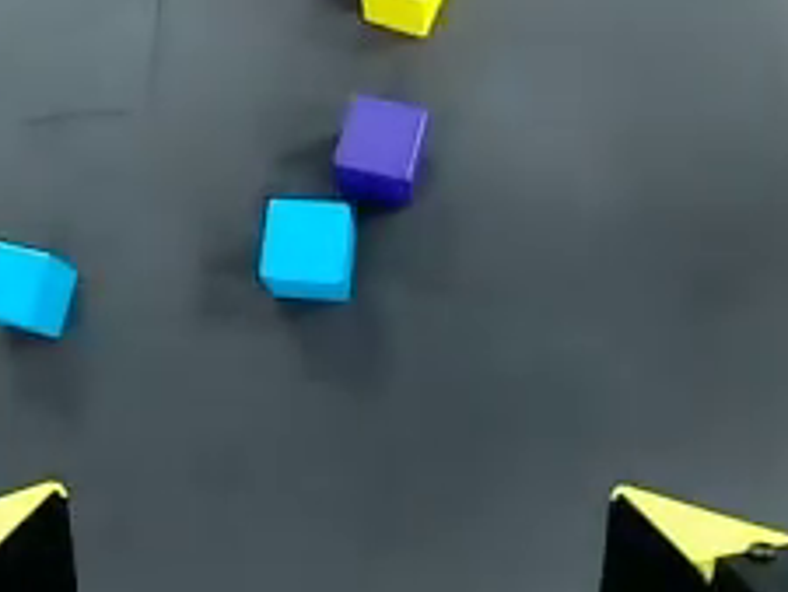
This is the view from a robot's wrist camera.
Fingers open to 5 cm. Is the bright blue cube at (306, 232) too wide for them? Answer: nope
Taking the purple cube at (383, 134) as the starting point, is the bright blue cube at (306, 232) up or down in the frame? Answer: down
